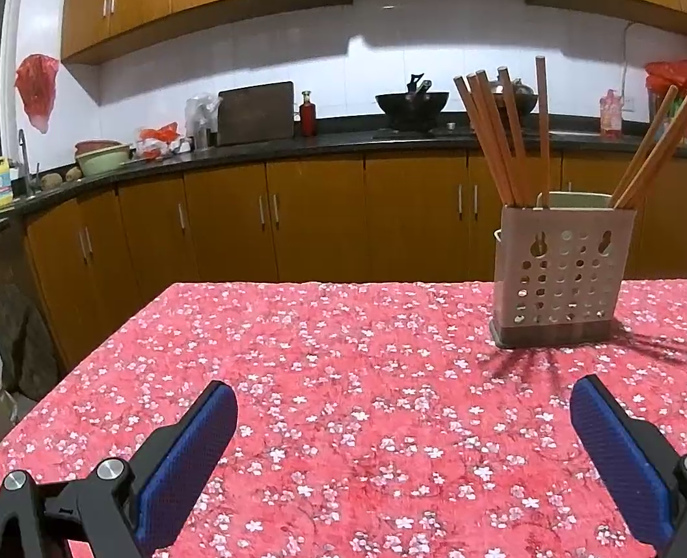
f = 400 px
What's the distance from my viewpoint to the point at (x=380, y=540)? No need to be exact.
around 8 in
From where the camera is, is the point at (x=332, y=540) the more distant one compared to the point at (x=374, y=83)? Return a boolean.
false
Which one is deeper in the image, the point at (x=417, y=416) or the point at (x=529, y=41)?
the point at (x=529, y=41)
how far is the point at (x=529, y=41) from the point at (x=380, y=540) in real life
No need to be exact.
around 85 in
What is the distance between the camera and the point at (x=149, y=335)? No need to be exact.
around 18 in
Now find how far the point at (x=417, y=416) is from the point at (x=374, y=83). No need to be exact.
around 73 in
